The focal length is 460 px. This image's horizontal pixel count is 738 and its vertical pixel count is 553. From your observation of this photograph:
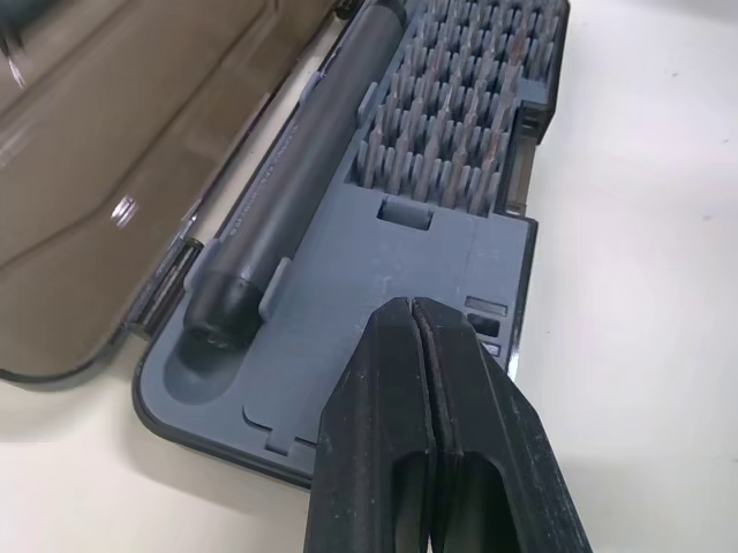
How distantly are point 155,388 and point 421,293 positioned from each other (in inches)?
2.47

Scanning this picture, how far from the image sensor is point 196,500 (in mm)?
95

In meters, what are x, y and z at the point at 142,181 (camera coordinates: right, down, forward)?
(-0.067, -0.029, 0.134)

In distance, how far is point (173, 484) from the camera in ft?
0.318

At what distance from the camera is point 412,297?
10.7 cm

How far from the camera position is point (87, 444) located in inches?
3.99

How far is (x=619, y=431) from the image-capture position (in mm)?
104

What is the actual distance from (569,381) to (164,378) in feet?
0.307

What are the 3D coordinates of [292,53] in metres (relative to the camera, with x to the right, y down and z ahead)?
(-0.030, -0.087, 0.176)

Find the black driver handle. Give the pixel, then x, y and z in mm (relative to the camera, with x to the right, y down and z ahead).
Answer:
(300, 160), at (-18, -31, 120)

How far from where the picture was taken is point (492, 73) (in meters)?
0.151

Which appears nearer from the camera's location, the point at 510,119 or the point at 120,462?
the point at 120,462

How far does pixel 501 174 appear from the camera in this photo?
12.9 cm

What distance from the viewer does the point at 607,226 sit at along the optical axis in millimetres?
134

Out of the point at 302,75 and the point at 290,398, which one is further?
the point at 302,75

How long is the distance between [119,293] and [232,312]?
42mm

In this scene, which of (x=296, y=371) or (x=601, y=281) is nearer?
(x=296, y=371)

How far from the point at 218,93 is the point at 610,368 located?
14.9 centimetres
